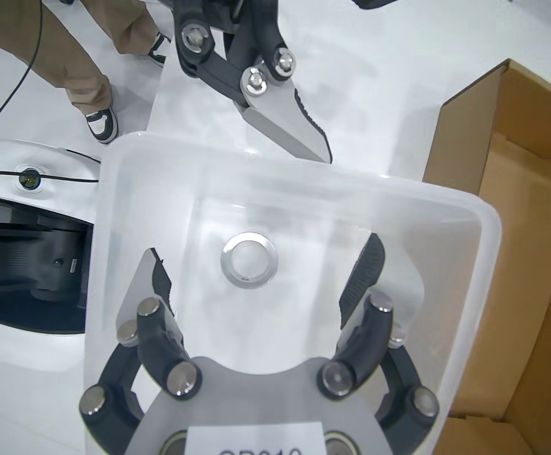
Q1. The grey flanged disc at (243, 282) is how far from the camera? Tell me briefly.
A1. 7.2 inches, roughly.

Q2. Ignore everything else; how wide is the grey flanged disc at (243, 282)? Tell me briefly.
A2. 2.0 inches

